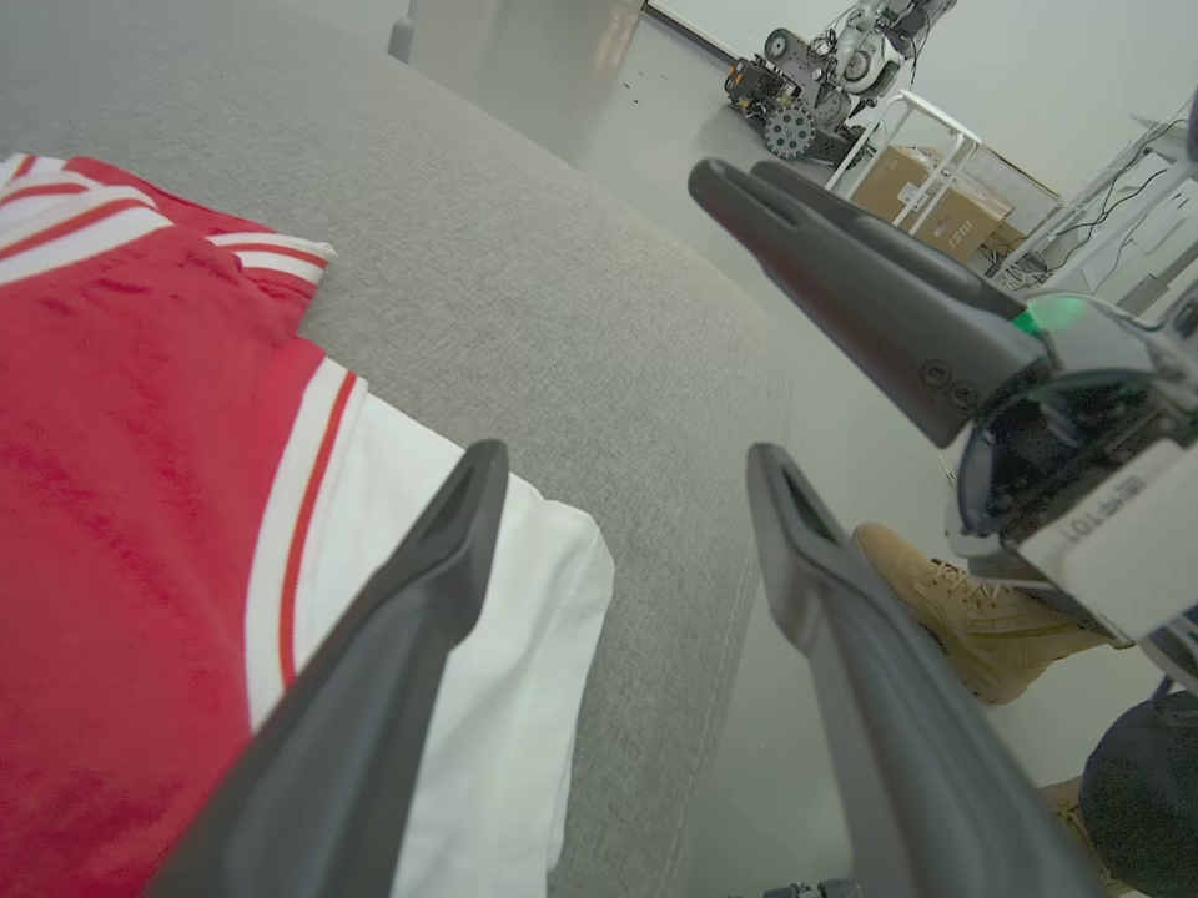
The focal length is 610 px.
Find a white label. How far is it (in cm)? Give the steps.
Location: (1053, 540)
Edge pixels: (1038, 568), (1152, 445)
Size in pixels = sqrt((1152 - 1038)^2 + (568 - 445)^2) = 168 px
True size: about 2.6 cm
Distance = focal length * true size / size in pixels = 610 * 2.6 / 168 = 9.4 cm
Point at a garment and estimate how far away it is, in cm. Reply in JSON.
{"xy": [134, 488], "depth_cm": 12.6}
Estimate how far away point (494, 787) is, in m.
0.151
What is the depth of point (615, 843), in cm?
16.7
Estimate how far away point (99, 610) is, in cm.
11.1
